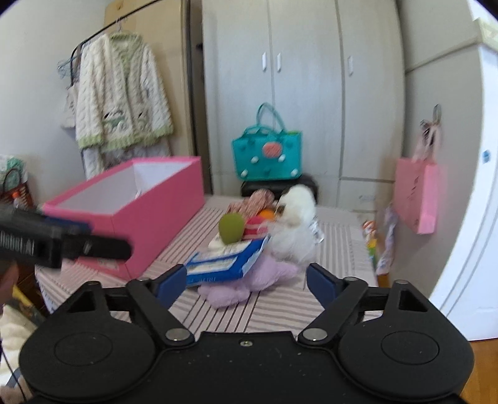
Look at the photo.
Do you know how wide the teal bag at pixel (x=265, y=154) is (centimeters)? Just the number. 30.3
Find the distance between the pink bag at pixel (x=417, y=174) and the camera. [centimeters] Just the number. 72.8
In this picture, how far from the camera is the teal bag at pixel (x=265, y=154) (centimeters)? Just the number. 97.2
